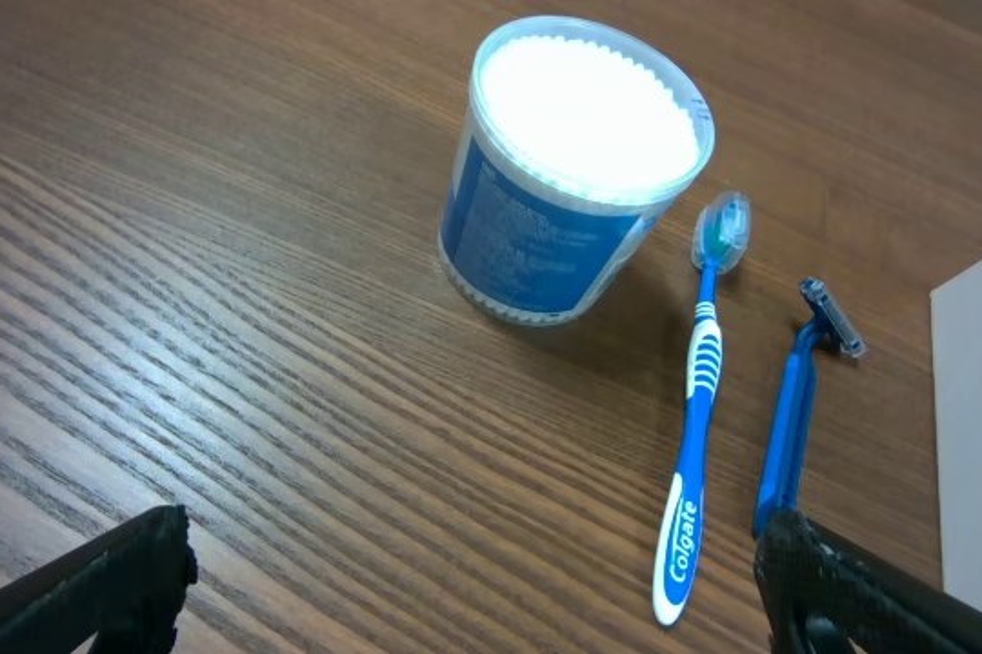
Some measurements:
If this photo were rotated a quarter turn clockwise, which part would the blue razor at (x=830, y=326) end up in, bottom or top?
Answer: Bottom
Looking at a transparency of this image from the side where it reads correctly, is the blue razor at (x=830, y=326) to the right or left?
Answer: Right
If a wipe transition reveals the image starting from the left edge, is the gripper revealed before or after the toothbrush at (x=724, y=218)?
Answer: Before
